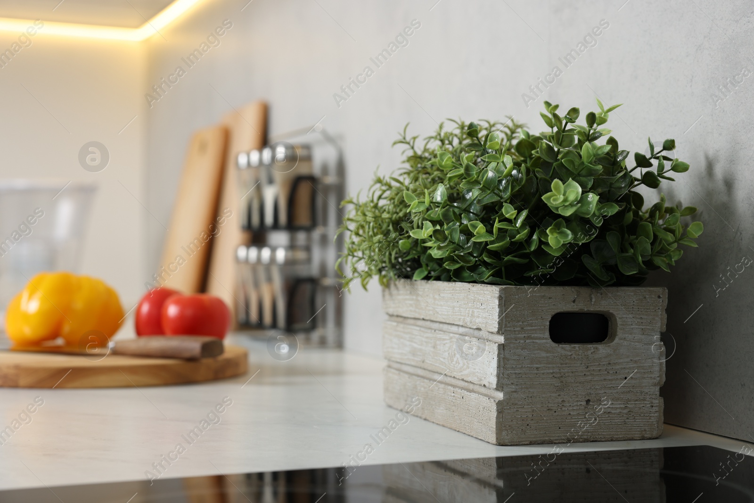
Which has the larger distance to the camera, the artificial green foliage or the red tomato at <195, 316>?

the red tomato

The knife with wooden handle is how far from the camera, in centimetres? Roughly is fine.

118 cm

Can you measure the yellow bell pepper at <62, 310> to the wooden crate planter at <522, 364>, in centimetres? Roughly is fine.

52 cm

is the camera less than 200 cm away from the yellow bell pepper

yes

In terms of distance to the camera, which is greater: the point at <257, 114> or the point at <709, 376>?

the point at <257, 114>

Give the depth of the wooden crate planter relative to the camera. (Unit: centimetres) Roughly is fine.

91 cm

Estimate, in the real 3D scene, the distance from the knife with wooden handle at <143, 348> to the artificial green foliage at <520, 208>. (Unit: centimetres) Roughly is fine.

44 cm

